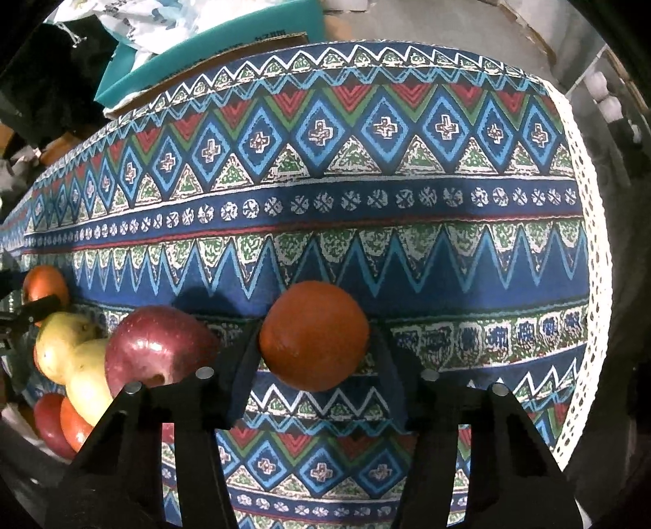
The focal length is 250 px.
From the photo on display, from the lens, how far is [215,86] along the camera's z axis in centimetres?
12.8

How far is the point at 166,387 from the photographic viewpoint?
0.220 feet

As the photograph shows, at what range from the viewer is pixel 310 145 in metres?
0.130

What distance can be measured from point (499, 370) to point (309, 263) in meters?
0.122

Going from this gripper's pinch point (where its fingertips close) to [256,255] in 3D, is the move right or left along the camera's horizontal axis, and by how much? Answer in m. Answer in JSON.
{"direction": "left", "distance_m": 0.034}

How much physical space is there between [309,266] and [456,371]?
3.88 inches

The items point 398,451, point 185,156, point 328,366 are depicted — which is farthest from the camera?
point 185,156

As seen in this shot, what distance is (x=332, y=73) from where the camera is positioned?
0.119 metres

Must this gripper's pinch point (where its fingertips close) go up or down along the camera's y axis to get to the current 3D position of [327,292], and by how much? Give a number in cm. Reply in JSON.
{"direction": "up", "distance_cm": 2.5}

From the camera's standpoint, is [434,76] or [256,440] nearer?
[434,76]

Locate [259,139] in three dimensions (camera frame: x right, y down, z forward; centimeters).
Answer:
(-3.3, -7.3, 13.4)

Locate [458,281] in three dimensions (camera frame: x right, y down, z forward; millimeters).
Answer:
(75, 10, 115)

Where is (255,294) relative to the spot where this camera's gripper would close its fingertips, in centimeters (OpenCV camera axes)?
(-3.4, -1.9, 0.8)

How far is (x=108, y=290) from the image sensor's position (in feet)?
0.511

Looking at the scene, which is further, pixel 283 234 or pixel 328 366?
pixel 283 234

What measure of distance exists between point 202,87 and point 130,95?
0.250m

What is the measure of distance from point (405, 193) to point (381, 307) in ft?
0.200

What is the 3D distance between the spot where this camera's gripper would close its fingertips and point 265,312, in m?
0.031

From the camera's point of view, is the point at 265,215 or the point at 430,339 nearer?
the point at 430,339

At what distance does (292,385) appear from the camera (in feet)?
0.316

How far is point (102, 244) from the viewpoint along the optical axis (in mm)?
157

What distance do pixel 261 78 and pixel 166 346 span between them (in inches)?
6.24

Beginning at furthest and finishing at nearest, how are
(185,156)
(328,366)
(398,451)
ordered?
1. (185,156)
2. (398,451)
3. (328,366)

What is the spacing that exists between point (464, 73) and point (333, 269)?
0.493ft

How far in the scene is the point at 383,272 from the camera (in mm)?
125

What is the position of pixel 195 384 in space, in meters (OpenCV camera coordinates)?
(-0.039, 0.040, 0.069)

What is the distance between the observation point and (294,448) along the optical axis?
123 mm
